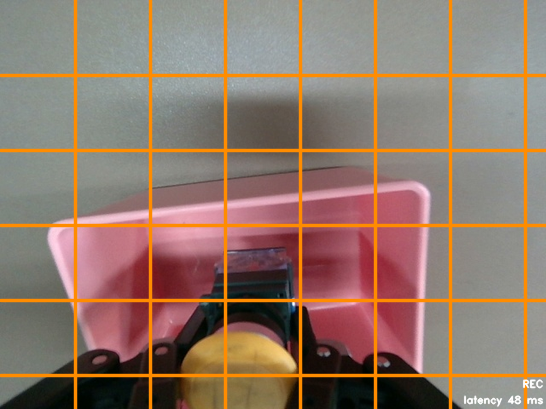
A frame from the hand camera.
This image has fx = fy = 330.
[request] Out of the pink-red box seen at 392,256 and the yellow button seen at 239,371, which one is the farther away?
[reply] the pink-red box
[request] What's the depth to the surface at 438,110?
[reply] about 7.2 inches
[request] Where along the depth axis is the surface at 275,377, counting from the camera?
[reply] about 3.8 inches
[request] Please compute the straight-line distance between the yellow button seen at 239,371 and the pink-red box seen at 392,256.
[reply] about 3.8 inches
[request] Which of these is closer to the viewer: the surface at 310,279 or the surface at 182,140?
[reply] the surface at 182,140
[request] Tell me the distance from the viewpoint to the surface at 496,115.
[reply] about 7.3 inches
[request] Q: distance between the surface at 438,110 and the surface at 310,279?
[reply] about 4.9 inches
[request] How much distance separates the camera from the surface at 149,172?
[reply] about 7.3 inches
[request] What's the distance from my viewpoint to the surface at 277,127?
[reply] about 7.2 inches
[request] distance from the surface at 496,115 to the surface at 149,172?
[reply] about 7.8 inches
